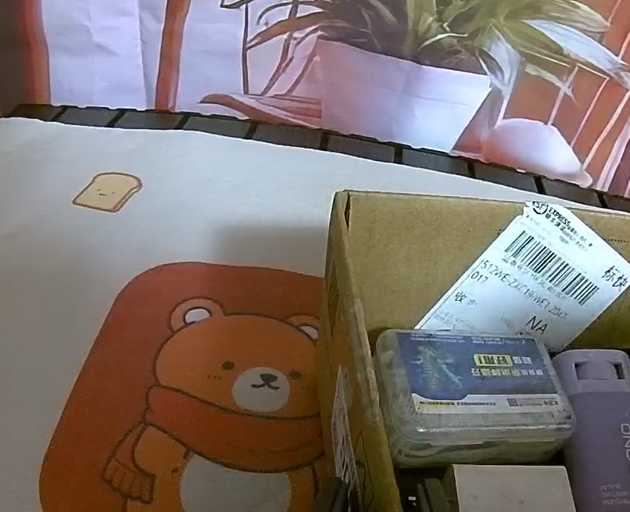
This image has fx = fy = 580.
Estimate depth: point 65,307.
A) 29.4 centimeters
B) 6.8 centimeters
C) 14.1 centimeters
A
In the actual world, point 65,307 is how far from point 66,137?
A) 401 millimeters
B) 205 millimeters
B
